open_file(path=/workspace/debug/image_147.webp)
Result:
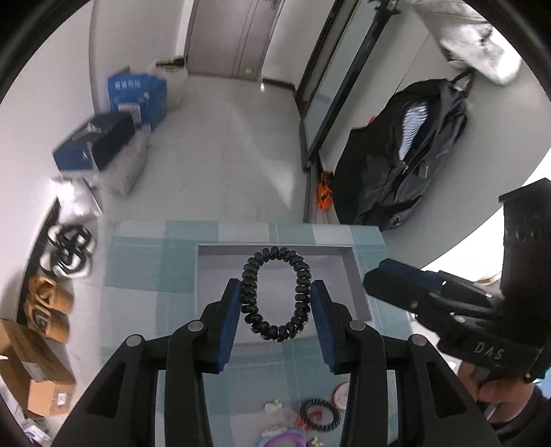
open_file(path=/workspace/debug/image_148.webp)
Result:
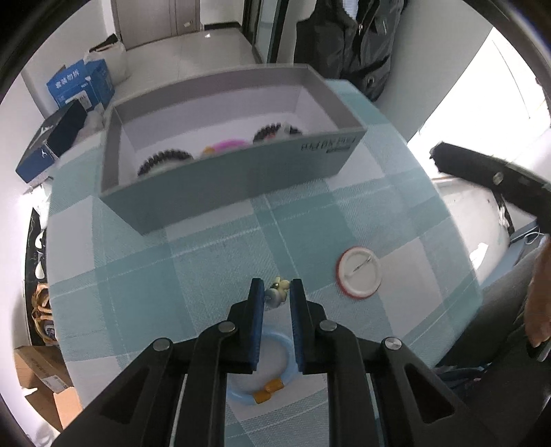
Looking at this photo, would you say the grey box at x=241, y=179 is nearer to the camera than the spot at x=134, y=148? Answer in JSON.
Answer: {"value": true}
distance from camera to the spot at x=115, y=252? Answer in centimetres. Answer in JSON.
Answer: {"value_cm": 13.6}
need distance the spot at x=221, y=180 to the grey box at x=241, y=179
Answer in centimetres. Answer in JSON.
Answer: {"value_cm": 1.4}
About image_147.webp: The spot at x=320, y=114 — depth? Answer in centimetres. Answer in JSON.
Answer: {"value_cm": 103.9}
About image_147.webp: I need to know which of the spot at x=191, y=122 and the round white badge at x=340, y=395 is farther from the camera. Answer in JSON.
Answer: {"value": "spot at x=191, y=122"}
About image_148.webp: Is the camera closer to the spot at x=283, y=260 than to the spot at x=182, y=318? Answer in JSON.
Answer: {"value": false}
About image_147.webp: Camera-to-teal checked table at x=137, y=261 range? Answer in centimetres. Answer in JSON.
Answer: {"value_cm": 22.4}
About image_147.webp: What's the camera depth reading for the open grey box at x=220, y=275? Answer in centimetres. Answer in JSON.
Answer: {"value_cm": 24.7}
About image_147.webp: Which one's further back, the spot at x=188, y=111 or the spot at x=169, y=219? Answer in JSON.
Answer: {"value": "spot at x=188, y=111"}
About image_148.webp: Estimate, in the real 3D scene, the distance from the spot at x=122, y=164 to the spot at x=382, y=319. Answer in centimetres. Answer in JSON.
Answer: {"value_cm": 24.4}
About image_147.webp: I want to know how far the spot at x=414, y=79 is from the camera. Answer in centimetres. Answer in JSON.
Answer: {"value_cm": 42.0}
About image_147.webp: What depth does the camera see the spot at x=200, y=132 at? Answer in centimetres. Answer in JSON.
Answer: {"value_cm": 108.6}
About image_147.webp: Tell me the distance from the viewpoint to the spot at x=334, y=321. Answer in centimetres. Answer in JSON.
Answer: {"value_cm": 7.9}
